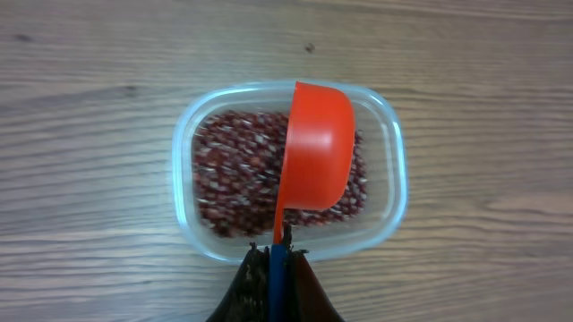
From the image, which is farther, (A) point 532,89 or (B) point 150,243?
(A) point 532,89

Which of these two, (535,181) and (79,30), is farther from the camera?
(535,181)

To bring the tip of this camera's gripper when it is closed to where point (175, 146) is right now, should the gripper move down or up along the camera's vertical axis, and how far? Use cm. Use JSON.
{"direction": "up", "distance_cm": 4.3}

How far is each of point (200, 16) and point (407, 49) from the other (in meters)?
0.209

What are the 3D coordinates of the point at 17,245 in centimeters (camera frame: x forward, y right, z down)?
(22.3, -20.7, 6.7)

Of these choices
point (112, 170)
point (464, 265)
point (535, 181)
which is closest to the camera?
point (112, 170)

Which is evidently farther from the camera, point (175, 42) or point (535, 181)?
point (535, 181)

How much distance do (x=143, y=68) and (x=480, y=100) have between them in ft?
1.119

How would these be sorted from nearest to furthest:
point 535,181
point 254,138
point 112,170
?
point 254,138 → point 112,170 → point 535,181

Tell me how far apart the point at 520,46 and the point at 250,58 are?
309mm

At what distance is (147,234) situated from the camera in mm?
241

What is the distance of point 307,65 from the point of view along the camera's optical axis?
0.915 ft

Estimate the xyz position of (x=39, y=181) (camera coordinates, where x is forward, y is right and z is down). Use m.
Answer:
(0.229, -0.195, 0.017)

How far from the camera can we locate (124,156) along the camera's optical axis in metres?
0.242

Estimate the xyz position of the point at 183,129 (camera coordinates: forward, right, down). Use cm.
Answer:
(18.0, -6.3, -1.9)

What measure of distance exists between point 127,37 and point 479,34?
360 millimetres

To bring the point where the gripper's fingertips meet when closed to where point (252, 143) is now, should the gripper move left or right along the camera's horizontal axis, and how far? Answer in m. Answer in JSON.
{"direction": "left", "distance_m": 0.023}

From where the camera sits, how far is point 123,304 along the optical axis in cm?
23.4

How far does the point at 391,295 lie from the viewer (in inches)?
10.93

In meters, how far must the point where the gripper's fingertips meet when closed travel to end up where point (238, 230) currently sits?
0.121

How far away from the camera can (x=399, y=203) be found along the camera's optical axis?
205 millimetres

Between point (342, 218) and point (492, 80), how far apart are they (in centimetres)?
24.1

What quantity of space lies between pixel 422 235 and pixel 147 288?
0.844 feet

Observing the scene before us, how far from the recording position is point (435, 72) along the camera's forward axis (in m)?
0.305

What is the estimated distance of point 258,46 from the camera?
27.1 cm

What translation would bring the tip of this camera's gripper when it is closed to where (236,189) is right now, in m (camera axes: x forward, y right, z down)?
(0.116, -0.034, -0.013)

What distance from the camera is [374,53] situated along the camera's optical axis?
0.293 m
